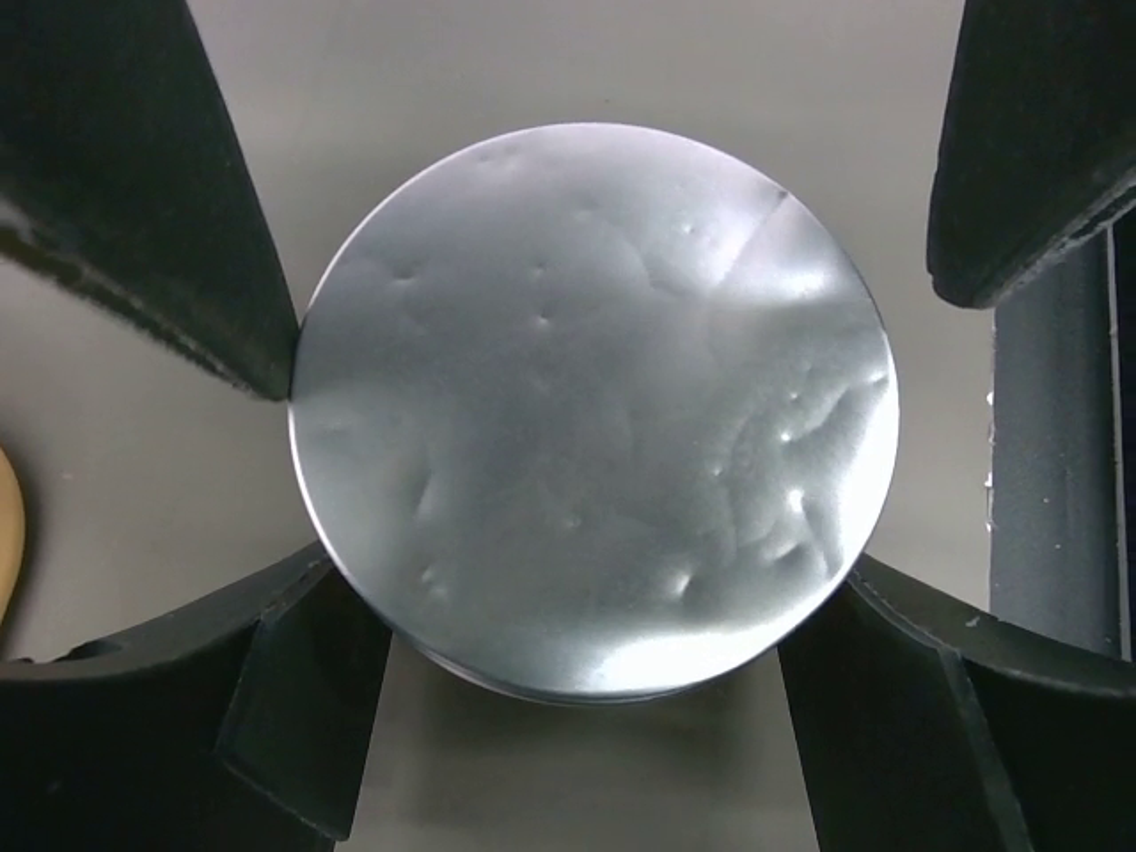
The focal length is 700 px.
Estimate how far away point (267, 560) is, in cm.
15.2
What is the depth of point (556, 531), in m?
0.09
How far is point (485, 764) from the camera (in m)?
0.14
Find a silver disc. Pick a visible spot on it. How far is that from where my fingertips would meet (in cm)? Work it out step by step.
Where the fingertips would meet: pixel (581, 516), depth ≈ 14.9 cm
Silver disc: pixel (593, 407), depth ≈ 9.1 cm
Ahead = object depth − fingertip depth = 9.1 − 14.9 = -5.8 cm
Right of the fingertips ≈ 0.1 cm
Down from the fingertips ≈ -2.2 cm
Straight-line distance = √(ahead² + right² + down²) = √((-5.8)² + 0.1² + (-2.2)²) = 6.2 cm
